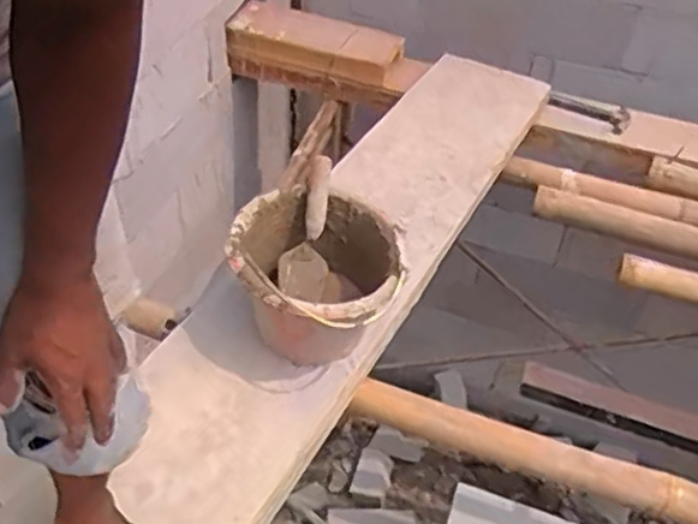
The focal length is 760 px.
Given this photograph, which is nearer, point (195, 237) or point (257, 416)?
point (257, 416)

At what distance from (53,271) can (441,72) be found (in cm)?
179.8

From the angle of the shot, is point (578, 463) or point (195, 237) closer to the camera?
point (578, 463)

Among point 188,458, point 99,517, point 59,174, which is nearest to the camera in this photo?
point 59,174

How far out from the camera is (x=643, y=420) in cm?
149.0

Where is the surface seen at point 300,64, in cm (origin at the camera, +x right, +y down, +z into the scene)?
(-14.8, -60.6, 233.5)

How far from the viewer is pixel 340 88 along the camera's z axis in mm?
2340

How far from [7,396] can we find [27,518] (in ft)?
4.483

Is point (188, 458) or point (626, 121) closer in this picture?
point (188, 458)

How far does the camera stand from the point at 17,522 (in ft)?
5.745

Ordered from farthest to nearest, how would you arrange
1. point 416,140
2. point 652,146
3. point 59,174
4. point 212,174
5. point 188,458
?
point 212,174 > point 652,146 > point 416,140 > point 188,458 > point 59,174

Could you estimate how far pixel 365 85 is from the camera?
7.485ft

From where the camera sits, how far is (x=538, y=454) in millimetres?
1390

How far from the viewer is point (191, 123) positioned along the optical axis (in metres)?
2.327

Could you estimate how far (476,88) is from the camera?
7.052ft

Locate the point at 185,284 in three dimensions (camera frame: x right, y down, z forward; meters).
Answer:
(-0.541, 0.074, 2.503)

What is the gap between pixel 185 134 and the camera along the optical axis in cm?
230.9

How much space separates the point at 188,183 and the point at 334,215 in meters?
1.130

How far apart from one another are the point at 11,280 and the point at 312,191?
0.830 meters

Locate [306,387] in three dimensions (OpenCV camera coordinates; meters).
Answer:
(-0.071, 0.213, 1.290)

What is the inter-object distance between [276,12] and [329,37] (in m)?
0.209

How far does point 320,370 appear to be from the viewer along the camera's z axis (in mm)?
1309

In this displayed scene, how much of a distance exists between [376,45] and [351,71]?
1.080 ft
